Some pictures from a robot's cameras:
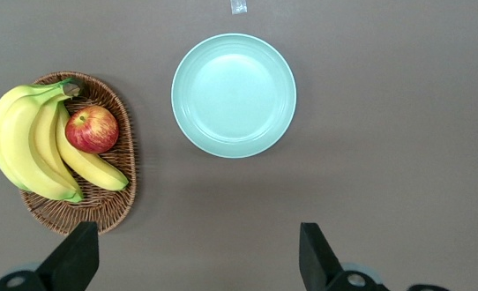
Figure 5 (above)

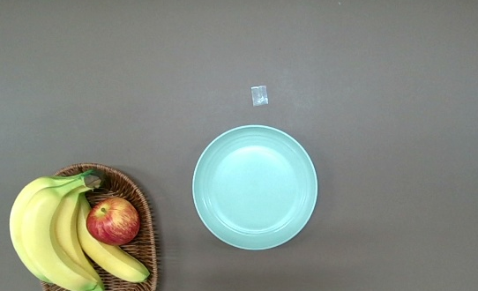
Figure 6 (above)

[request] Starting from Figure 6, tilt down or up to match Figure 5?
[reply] down
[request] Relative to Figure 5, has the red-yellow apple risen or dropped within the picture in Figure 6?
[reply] dropped
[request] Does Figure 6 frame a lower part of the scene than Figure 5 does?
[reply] no
